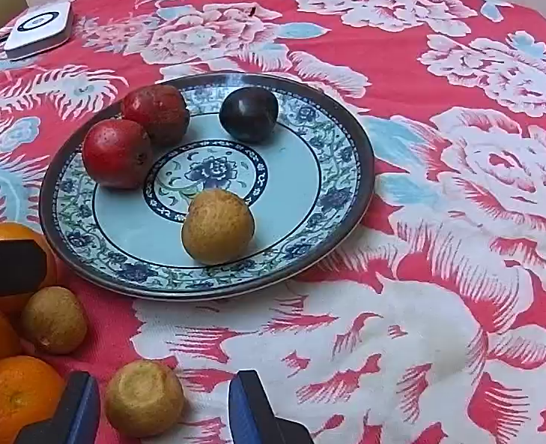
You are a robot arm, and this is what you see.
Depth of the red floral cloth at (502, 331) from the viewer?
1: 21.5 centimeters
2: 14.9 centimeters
2
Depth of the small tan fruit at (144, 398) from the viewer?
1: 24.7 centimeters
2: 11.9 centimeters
2
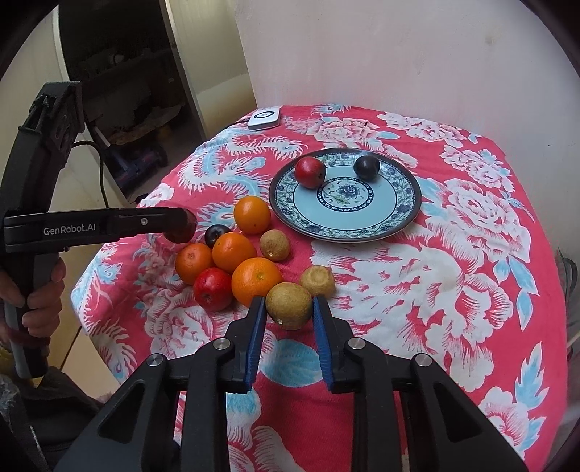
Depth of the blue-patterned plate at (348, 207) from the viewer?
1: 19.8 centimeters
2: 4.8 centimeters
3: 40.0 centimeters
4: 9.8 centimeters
1
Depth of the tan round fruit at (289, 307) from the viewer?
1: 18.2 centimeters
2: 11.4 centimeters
2
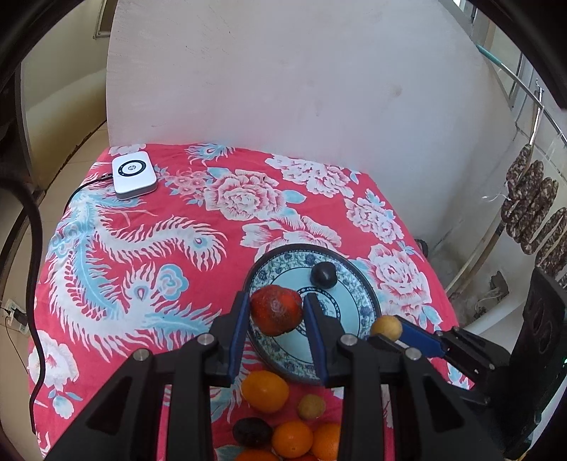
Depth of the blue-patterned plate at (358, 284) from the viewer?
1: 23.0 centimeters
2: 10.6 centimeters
1
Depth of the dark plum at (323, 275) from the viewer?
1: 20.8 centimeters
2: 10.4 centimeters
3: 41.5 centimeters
1
